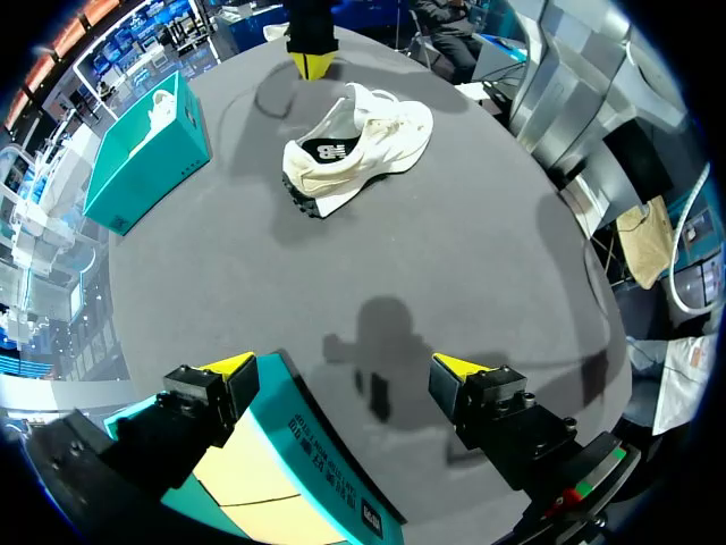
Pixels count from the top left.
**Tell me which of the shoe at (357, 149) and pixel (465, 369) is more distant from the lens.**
the shoe at (357, 149)

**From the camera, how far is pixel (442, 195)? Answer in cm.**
35.7 cm

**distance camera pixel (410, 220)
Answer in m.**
0.347 m

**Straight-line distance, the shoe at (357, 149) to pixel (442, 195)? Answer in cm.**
16.3 cm

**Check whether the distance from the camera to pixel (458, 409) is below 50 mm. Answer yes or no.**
no

